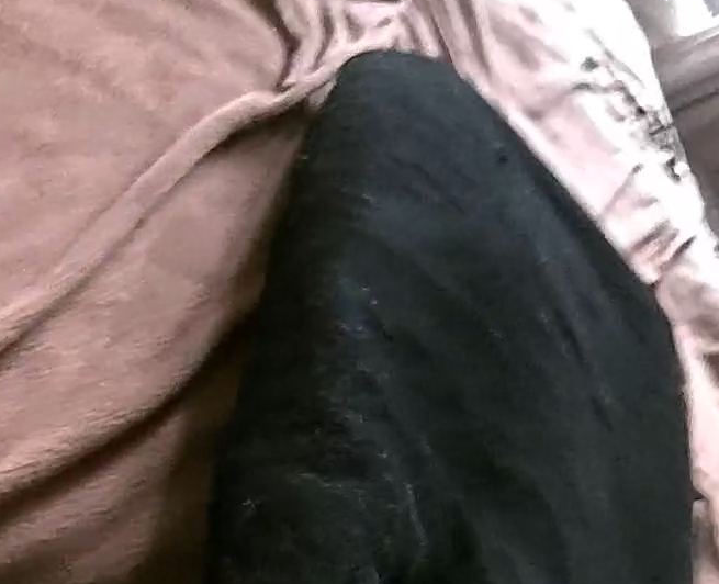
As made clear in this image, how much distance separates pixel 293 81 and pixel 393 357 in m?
0.154

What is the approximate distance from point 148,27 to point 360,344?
0.499 ft

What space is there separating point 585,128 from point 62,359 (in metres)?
0.576

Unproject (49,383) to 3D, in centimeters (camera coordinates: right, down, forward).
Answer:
(-6.7, 1.8, 13.5)

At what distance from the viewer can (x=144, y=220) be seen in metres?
0.182

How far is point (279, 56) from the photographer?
0.274m

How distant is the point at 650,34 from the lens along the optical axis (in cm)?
162.1

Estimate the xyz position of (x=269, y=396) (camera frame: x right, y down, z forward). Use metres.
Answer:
(-0.018, 0.021, 0.132)

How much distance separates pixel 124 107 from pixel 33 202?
0.053m

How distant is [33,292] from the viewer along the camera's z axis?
141 mm

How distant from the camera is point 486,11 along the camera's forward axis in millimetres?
534

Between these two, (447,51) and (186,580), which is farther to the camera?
(447,51)

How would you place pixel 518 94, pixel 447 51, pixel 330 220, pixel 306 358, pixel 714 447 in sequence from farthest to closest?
1. pixel 714 447
2. pixel 518 94
3. pixel 447 51
4. pixel 330 220
5. pixel 306 358

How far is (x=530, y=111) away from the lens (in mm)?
528

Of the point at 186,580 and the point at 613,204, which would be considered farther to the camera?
the point at 613,204

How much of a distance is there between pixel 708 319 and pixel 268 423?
0.733 meters

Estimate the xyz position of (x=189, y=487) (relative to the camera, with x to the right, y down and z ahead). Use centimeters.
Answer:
(-4.1, 4.6, 15.2)

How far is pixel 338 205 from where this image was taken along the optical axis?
174 mm

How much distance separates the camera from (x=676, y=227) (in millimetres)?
726

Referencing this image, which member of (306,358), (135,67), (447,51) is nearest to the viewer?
(306,358)

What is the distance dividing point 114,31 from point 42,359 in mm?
128

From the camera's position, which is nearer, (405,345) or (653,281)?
(405,345)

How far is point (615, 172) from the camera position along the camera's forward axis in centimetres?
63.1
